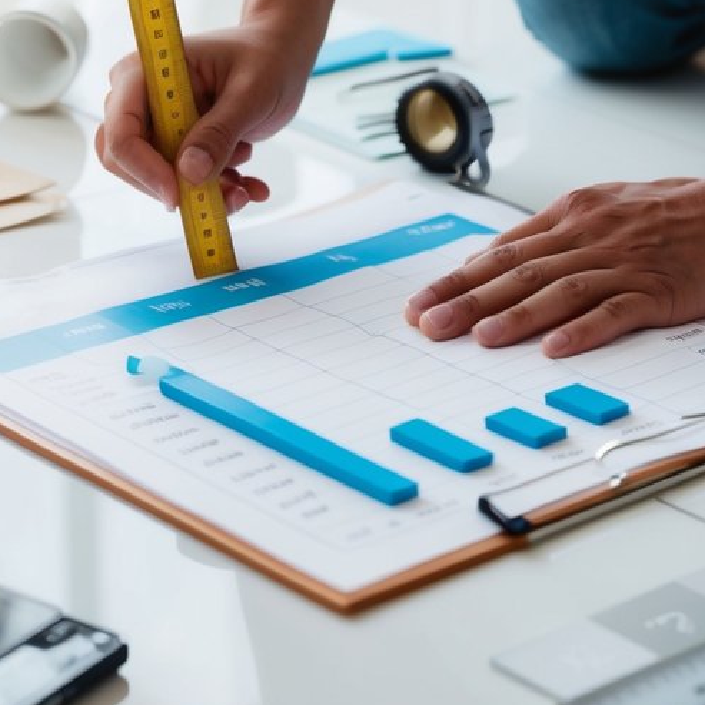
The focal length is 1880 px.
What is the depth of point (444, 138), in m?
1.600
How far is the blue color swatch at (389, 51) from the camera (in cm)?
197.9
